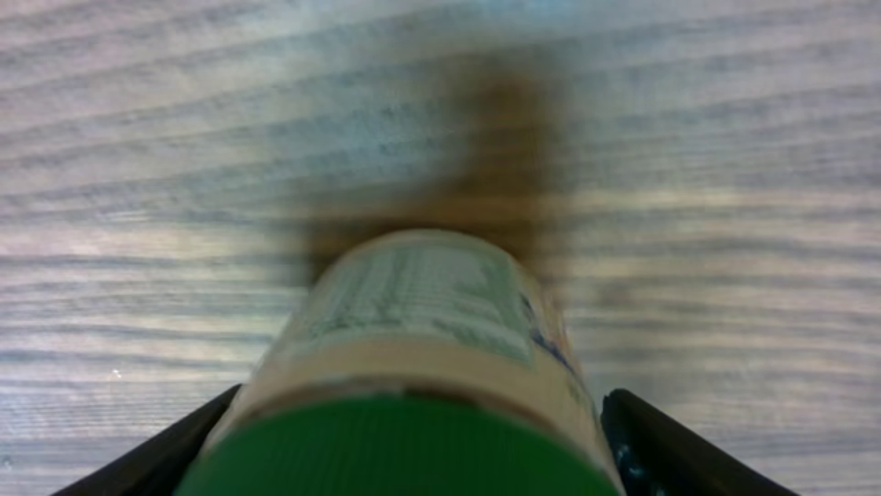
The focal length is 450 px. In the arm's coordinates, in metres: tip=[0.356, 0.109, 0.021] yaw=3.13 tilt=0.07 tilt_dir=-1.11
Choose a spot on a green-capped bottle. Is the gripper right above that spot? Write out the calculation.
Green-capped bottle: at (415, 346)
Going straight down, the gripper lands at: (439, 339)
Offset right in the image ≈ -0.002 m
Offset up in the image ≈ 0.028 m
Image right, in the arm's axes = (cos(yaw), sin(yaw)) = (cos(3.13), sin(3.13)) = (-1.000, 0.012)
Image up, in the arm's axes = (-sin(yaw), cos(yaw)) = (-0.012, -1.000)
Move = offset right × image right + offset up × image up = -0.002 × (-1.000, 0.012) + 0.028 × (-0.012, -1.000) = (0.002, -0.028) m
New position = tip + move = (0.356, 0.109) + (0.002, -0.028) = (0.358, 0.081) m
Length of the move = √(0.002² + (-0.028)²) = 0.028 m
Lined up (within 0.02 m)? 0.028 ≥ 0.02, so no
